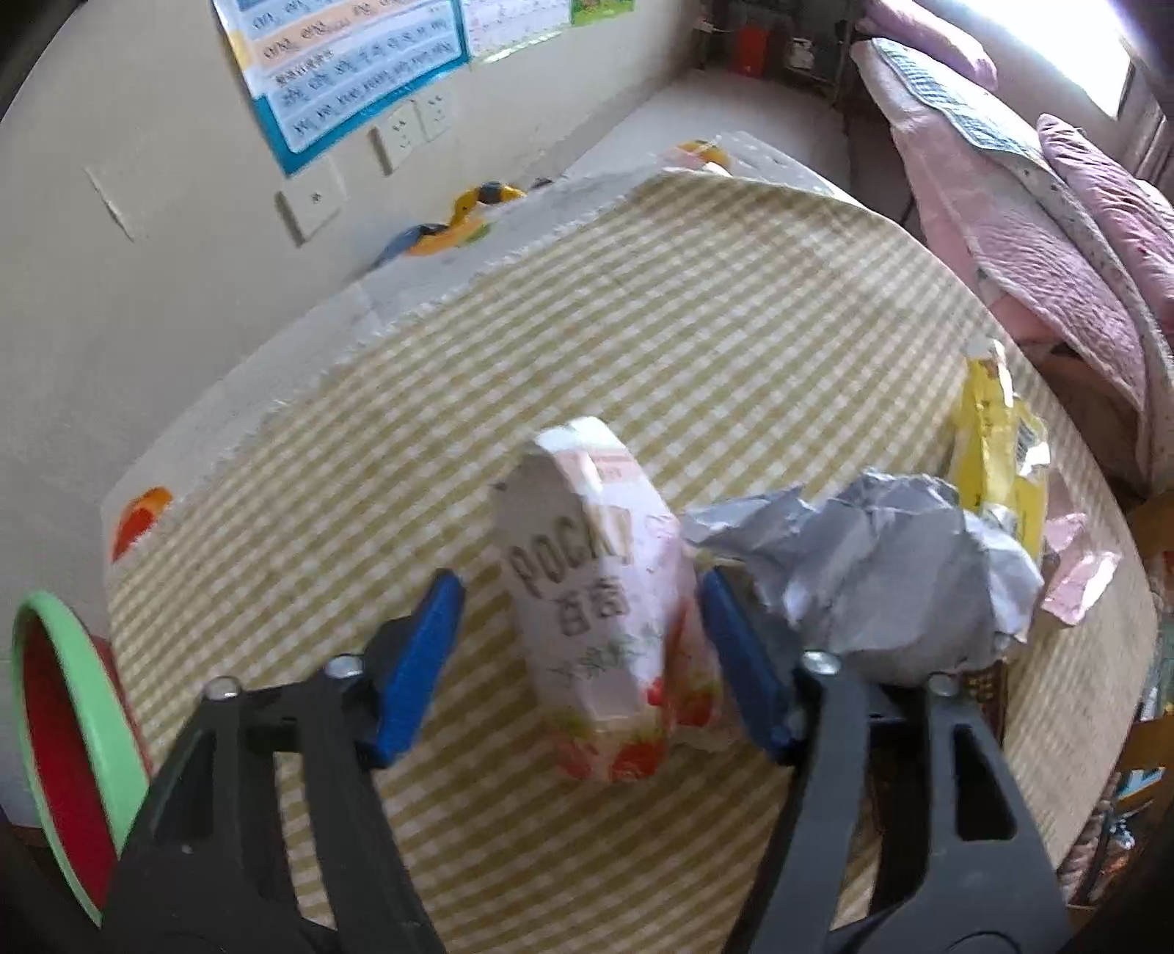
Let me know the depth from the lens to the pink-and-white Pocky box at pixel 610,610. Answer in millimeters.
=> 98 mm
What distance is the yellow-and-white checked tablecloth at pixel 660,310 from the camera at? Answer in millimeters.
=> 185 mm
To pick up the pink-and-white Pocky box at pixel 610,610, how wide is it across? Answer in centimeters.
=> 4.9 cm
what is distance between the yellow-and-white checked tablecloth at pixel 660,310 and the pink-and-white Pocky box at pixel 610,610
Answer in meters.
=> 0.133 m
